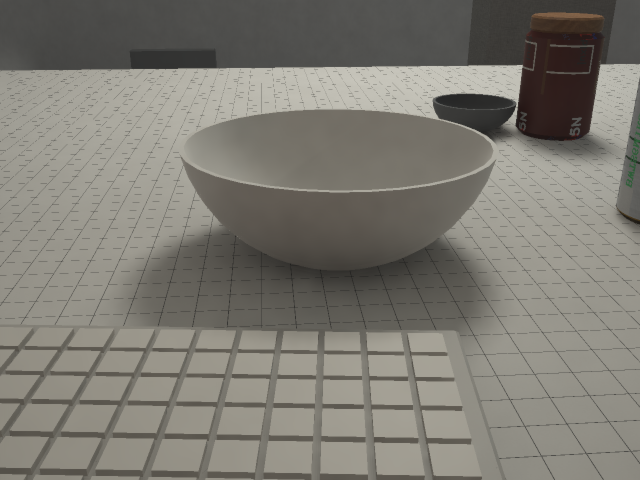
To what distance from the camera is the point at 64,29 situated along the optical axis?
4.455 metres

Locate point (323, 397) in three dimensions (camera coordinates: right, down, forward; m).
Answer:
(0.001, 0.062, 0.263)

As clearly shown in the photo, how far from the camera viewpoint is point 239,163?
0.477 m

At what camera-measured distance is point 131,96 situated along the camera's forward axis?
0.908 meters

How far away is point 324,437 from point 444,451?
43 mm

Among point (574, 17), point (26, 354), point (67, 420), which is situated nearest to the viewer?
point (67, 420)

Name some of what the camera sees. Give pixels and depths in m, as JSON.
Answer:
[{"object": "bowl", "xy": [474, 116], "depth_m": 0.696}]

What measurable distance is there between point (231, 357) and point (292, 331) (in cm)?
3.1

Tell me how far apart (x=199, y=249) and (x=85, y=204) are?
0.435 ft

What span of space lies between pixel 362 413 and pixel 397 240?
129 mm

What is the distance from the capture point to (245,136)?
1.591 ft

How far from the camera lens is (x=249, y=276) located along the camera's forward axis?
0.400m

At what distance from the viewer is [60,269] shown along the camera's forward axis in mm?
409

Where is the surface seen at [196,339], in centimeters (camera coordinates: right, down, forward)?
(-5.7, 4.6, 30.8)

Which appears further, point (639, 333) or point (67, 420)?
point (639, 333)

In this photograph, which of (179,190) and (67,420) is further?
(179,190)

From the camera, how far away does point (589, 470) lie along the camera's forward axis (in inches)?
9.85

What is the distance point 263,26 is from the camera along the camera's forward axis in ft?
12.905
